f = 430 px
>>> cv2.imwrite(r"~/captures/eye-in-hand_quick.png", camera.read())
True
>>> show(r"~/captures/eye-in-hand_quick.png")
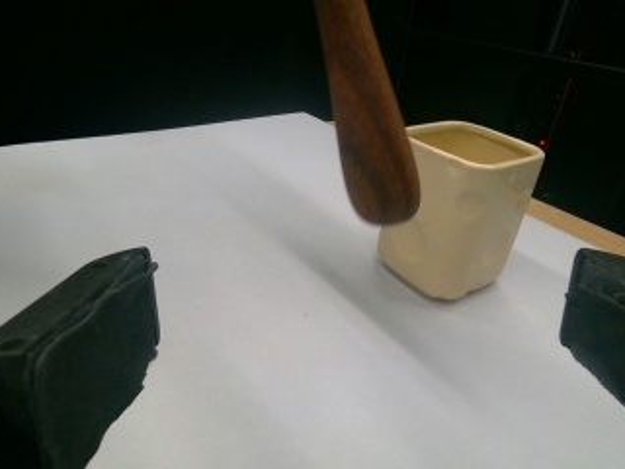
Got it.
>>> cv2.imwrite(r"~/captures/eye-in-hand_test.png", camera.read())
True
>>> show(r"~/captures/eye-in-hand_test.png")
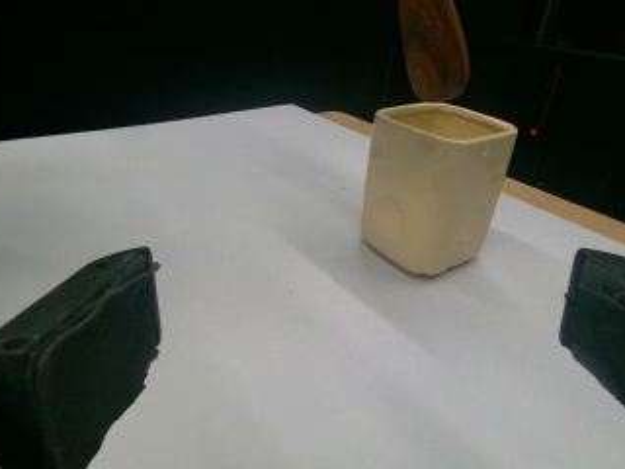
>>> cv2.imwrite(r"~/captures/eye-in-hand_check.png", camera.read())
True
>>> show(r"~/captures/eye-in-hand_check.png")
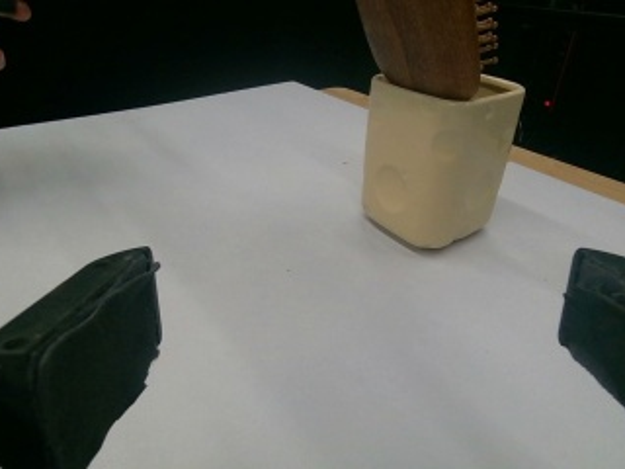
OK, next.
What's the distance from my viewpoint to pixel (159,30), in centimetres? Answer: about 78 cm
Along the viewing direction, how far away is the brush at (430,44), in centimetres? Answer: about 23 cm
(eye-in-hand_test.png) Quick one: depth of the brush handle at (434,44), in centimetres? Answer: about 21 cm
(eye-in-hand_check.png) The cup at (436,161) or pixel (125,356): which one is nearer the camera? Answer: pixel (125,356)
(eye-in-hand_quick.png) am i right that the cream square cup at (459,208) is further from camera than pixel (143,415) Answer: yes
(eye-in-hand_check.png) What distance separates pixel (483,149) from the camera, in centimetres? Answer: about 27 cm
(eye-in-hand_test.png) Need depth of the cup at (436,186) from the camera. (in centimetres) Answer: about 28 cm
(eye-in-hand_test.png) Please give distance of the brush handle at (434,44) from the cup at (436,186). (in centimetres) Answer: about 9 cm
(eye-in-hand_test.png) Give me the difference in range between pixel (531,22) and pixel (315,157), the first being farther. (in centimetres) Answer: about 112 cm
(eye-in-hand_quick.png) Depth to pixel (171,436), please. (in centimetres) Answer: about 21 cm
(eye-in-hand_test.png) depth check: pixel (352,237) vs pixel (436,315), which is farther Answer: pixel (352,237)
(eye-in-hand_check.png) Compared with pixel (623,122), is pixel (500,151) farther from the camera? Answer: no
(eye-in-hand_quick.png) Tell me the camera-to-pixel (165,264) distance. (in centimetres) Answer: about 33 cm
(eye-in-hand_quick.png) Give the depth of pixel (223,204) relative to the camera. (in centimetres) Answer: about 42 cm
